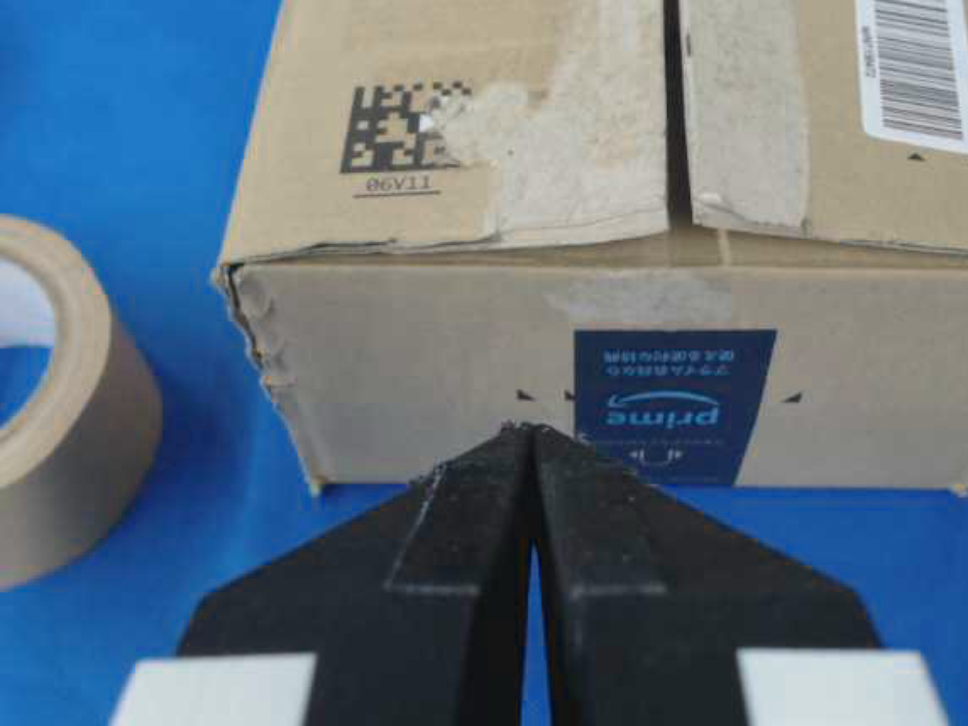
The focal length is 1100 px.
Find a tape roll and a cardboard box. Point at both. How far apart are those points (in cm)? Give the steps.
Tape roll: pixel (80, 444), depth ≈ 29.1 cm
Cardboard box: pixel (874, 319), depth ≈ 26.2 cm
Difference in the image plane ≈ 20.3 cm
Depth difference = 29.1 - 26.2 = 2.9 cm
Distance = sqrt(difference in the image plane^2 + depth difference^2) = sqrt(20.3^2 + 2.9^2) = 20.5 cm
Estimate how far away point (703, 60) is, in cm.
26.3
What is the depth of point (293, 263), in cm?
24.8
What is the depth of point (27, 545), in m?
0.305
